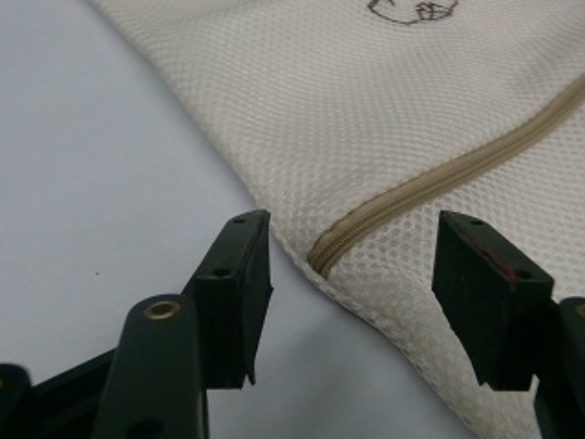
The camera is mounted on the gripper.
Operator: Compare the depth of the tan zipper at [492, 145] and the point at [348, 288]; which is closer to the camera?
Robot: The point at [348, 288]
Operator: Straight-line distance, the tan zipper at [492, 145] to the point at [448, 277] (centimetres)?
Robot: 11.9 centimetres
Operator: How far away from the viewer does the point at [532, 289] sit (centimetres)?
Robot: 6.7 centimetres
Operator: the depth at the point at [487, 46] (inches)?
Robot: 8.9 inches
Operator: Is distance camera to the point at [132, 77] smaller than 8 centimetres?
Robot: No
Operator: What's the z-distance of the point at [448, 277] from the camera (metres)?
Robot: 0.091 metres
